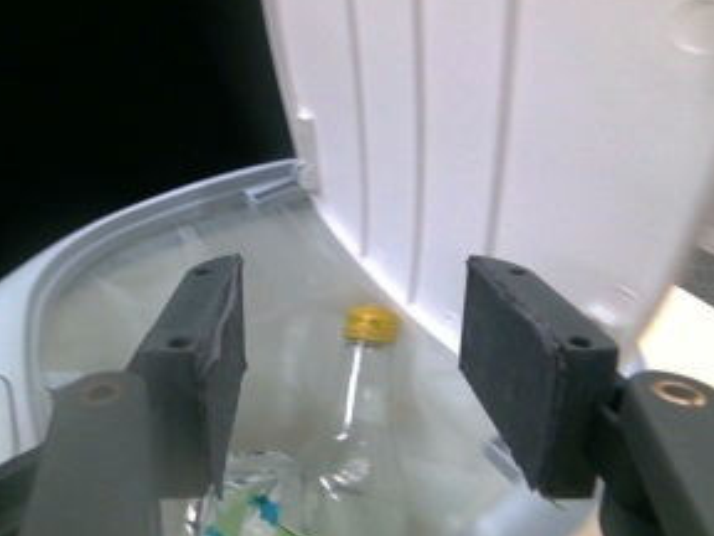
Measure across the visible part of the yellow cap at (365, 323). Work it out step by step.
True size: about 2.7 cm
Edges: (345, 323), (397, 323)
Size in the image = 397 - 345 = 52 px
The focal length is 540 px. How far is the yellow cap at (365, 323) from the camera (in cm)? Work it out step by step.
Distance = focal length * true size / size in the image = 540 * 2.7 / 52 = 28.0 cm
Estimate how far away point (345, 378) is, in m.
0.293
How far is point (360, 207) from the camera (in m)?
0.228
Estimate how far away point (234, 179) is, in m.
0.250
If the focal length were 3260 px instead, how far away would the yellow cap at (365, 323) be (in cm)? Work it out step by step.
Distance = focal length * true size / size in the image = 3260 * 2.7 / 52 = 169.3 cm
